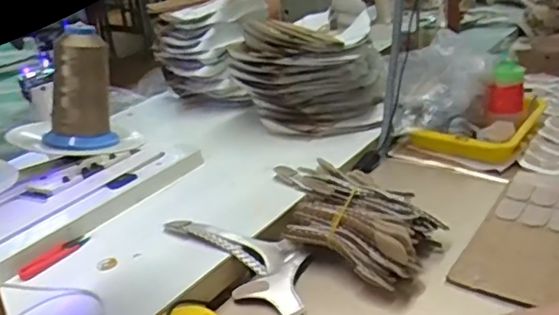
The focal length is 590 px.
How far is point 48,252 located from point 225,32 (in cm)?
54.6

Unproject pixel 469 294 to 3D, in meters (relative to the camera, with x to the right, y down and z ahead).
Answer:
(0.223, 0.161, 0.693)

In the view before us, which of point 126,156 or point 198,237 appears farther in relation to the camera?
point 126,156

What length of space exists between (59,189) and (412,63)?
2.057 feet

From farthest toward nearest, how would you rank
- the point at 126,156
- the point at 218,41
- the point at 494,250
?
the point at 218,41, the point at 126,156, the point at 494,250

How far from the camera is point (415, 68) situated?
1049 mm

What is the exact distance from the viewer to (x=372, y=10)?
5.739ft

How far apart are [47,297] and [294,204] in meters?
0.323

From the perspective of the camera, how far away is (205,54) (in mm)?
1121

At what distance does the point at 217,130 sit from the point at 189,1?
32.2cm

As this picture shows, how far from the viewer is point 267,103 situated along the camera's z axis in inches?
42.20

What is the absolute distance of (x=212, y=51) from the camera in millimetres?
1119

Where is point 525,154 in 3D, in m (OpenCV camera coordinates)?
(0.415, -0.004, 0.999)

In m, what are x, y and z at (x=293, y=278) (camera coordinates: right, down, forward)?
(0.017, 0.147, 0.721)

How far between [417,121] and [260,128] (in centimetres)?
27.8

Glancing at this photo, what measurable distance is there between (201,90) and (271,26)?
8.57 inches

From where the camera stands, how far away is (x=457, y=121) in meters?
1.013

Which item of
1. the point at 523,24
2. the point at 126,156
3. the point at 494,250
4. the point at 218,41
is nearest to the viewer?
the point at 494,250

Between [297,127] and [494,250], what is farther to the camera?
[297,127]

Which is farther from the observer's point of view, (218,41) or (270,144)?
(218,41)

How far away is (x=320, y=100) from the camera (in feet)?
3.485

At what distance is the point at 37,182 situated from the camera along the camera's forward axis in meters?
0.911

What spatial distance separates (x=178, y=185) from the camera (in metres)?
0.923
